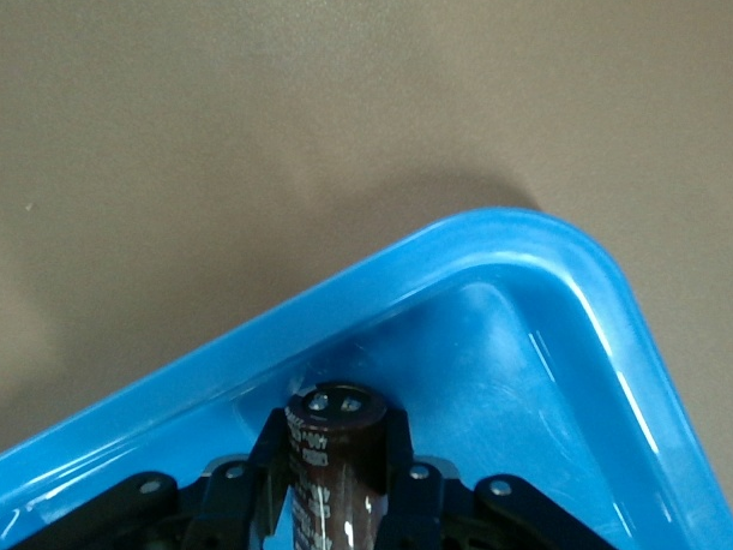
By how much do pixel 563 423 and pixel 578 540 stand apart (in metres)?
0.066

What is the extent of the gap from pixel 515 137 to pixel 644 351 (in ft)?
0.223

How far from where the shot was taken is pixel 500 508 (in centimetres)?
10.2

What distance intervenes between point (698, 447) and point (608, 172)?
79 millimetres

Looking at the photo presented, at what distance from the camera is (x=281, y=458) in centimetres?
13.7

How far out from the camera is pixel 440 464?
0.437ft

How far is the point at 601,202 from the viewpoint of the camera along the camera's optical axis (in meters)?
0.139

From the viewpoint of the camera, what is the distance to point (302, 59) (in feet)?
0.443

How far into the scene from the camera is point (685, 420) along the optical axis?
11.8cm

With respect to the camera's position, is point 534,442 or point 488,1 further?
point 534,442

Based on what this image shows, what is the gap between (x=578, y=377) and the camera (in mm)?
139

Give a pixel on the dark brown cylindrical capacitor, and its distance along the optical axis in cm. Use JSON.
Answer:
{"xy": [332, 458], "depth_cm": 12.7}

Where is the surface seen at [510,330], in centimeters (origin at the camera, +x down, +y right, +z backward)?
(1.8, 4.6, -14.7)

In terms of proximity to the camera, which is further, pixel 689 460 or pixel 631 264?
pixel 631 264

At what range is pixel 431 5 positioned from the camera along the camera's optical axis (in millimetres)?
130

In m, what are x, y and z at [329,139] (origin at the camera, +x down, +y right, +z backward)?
(-0.041, -0.011, -0.140)

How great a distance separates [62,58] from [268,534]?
15.1cm

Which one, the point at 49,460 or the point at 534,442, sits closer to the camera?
the point at 49,460
